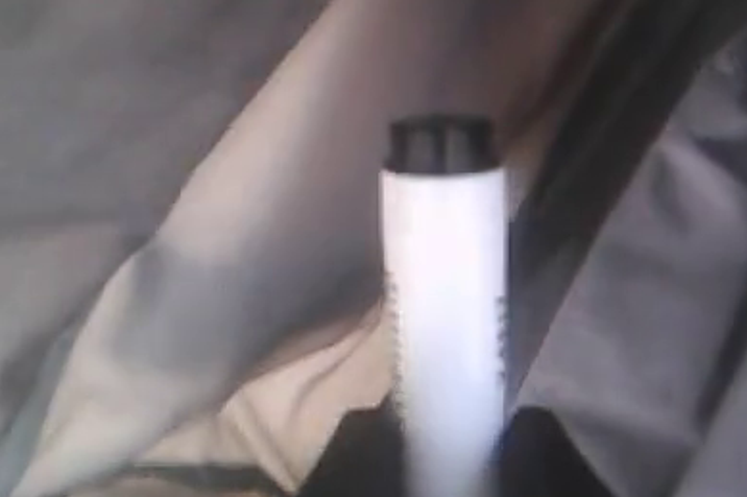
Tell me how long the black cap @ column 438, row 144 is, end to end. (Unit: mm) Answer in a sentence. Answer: The actual length of the black cap @ column 438, row 144 is close to 12 mm.
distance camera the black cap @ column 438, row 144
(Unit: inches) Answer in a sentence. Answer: The black cap @ column 438, row 144 has a depth from the camera of 4 in.
